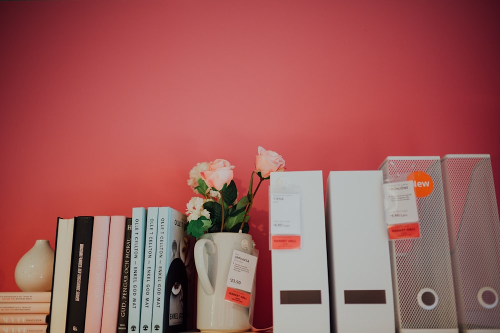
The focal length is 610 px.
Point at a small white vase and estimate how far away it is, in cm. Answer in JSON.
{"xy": [36, 268], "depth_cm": 122.9}
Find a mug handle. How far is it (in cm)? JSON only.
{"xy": [202, 263], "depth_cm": 113.2}
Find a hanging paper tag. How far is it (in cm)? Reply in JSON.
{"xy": [241, 278], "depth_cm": 114.9}
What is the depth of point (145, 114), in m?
1.452
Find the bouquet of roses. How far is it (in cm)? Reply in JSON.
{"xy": [225, 195], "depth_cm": 122.1}
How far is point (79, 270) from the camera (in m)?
1.151
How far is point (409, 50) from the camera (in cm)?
141.1
